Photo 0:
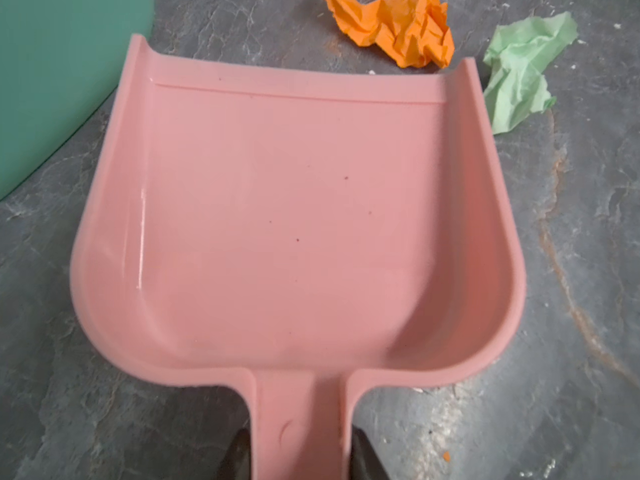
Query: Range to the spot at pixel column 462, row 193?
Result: 13.7 centimetres.
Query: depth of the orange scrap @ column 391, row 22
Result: 21.9 centimetres.
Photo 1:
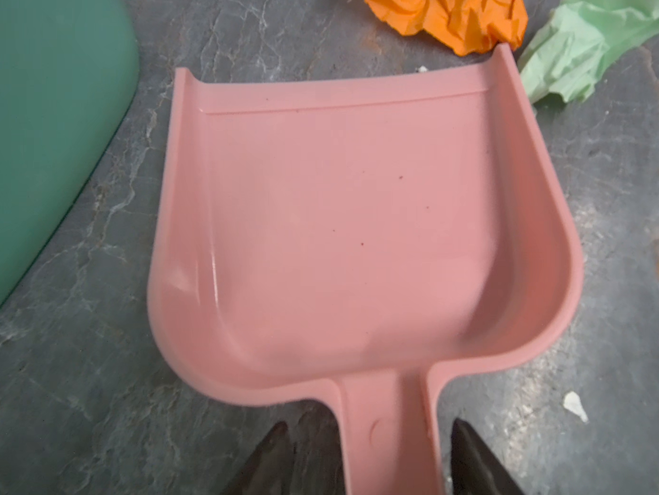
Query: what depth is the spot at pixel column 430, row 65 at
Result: 14.9 centimetres.
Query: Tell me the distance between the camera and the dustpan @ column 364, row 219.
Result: 13.3 centimetres.
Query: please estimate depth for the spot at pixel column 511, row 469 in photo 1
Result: 10.5 centimetres.
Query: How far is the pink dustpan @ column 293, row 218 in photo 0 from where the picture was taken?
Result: 13.4 centimetres.
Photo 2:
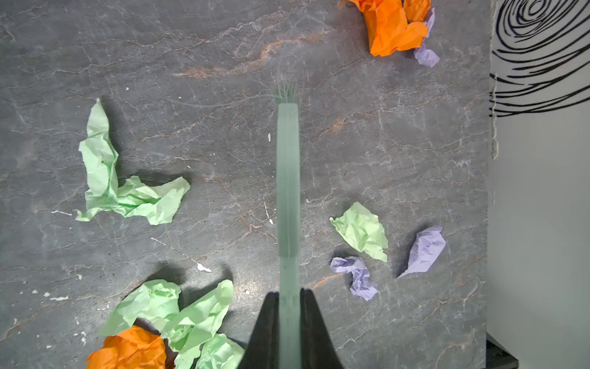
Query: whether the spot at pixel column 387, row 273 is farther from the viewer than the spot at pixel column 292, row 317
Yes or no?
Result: Yes.
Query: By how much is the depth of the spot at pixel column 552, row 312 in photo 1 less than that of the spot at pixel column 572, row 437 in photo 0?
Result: 6.2 centimetres.
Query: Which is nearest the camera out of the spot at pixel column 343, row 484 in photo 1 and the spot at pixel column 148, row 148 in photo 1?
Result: The spot at pixel column 343, row 484 in photo 1.
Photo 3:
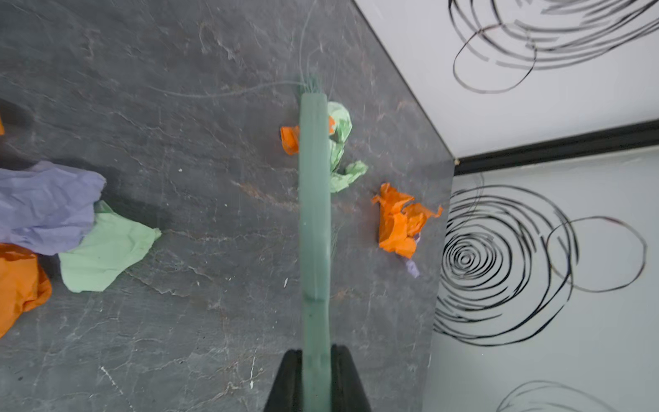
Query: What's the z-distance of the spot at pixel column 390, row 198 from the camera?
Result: 40.2 centimetres.
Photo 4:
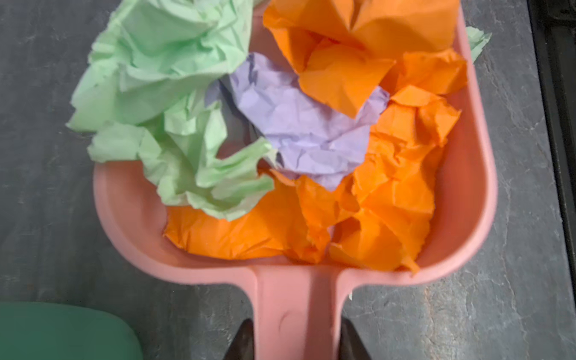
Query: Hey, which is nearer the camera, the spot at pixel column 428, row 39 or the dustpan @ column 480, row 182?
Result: The spot at pixel column 428, row 39.
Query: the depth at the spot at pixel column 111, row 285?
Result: 27.1 centimetres.
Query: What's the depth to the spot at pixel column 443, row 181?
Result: 11.4 centimetres.
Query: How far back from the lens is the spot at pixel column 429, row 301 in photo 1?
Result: 12.2 centimetres.
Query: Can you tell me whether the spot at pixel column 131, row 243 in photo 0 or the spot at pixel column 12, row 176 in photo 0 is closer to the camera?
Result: The spot at pixel column 131, row 243 in photo 0.
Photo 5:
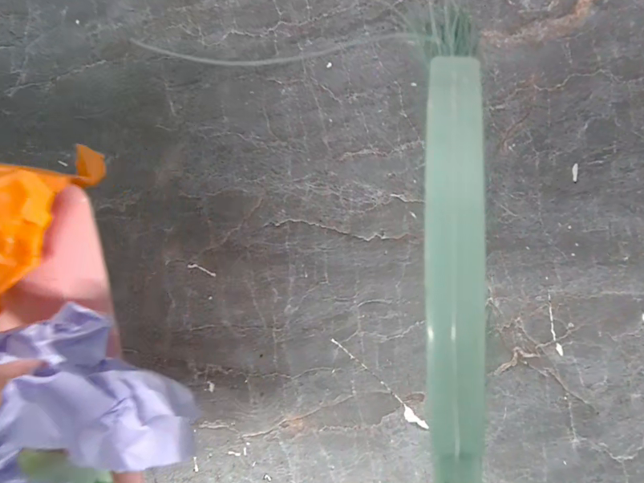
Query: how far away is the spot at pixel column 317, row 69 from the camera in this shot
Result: 30.4 centimetres.
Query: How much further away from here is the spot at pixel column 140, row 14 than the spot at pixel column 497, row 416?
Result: 6.2 centimetres.
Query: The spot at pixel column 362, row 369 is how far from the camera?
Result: 28.6 centimetres.
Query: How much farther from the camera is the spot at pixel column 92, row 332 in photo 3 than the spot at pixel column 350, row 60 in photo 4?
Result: 8.9 centimetres.
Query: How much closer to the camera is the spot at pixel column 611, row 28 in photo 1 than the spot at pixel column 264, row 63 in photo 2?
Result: 11.1 centimetres.
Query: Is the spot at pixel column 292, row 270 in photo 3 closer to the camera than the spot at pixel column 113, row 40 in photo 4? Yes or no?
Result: No.
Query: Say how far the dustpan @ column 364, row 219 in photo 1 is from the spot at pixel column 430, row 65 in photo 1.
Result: 8.1 centimetres.
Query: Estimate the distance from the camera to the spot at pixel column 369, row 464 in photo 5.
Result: 28.2 centimetres.
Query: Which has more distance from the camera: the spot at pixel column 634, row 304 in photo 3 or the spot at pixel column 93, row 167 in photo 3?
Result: The spot at pixel column 634, row 304 in photo 3.
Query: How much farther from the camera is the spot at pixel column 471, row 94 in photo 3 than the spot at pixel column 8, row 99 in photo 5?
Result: 19.6 centimetres.
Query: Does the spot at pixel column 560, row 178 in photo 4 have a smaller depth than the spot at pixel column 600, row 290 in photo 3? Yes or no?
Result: Yes.
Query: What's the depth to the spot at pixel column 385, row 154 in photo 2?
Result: 26.9 centimetres.
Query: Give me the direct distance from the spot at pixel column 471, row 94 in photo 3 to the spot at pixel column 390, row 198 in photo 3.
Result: 29.4 centimetres.
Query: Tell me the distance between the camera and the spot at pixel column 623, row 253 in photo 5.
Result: 25.8 centimetres.
